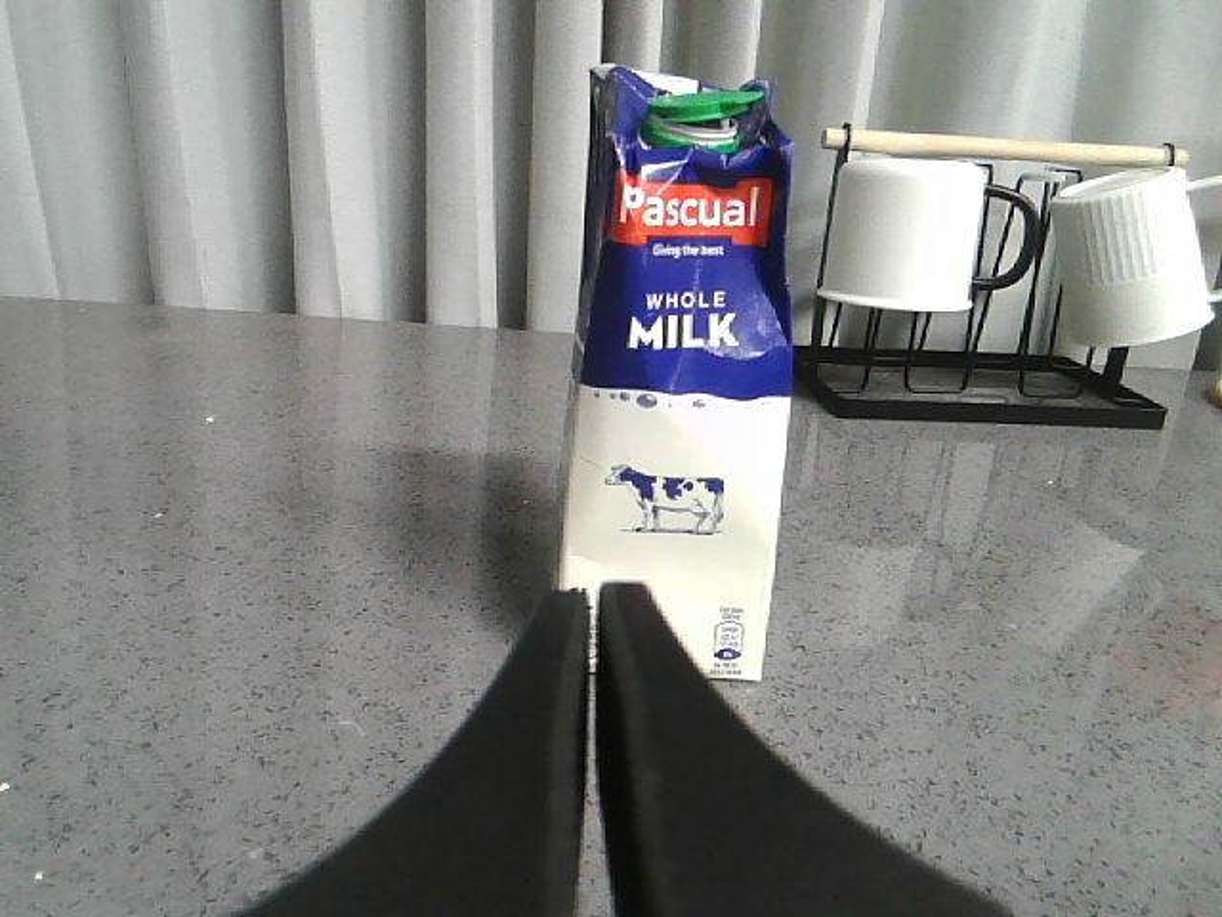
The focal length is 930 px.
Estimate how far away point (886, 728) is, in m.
0.312
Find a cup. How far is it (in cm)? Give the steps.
Pixel: (1135, 285)
Endpoints: (1133, 171), (1151, 341)
Apparent span = sqrt((1151 - 1133)^2 + (341 - 171)^2) = 171 px
Actual span: about 10.8 cm
Depth = focal length * actual span / apparent span = 930 * 10.8 / 171 = 58.7 cm
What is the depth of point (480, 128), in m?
0.725
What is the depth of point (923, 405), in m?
0.626
